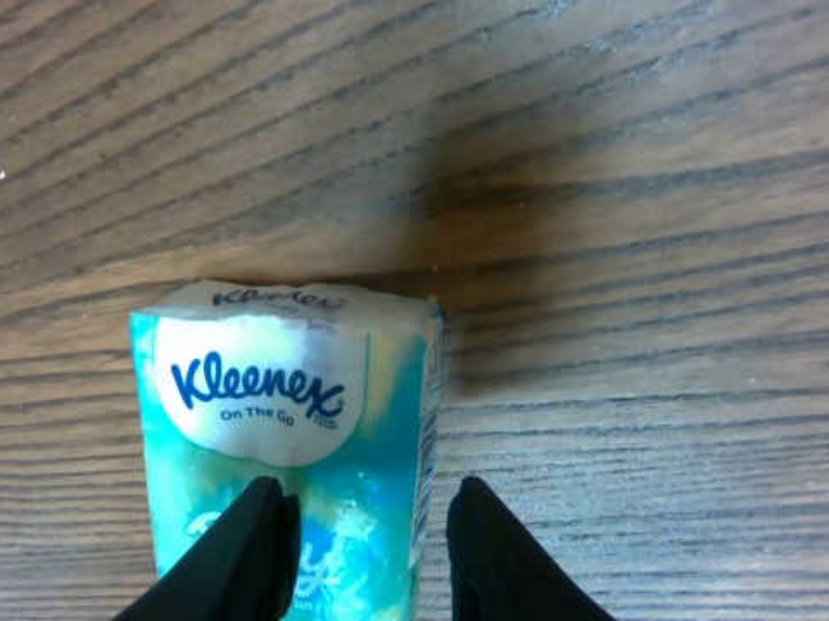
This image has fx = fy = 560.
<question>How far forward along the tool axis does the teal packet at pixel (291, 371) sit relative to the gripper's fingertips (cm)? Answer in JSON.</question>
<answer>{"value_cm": 0.6}</answer>
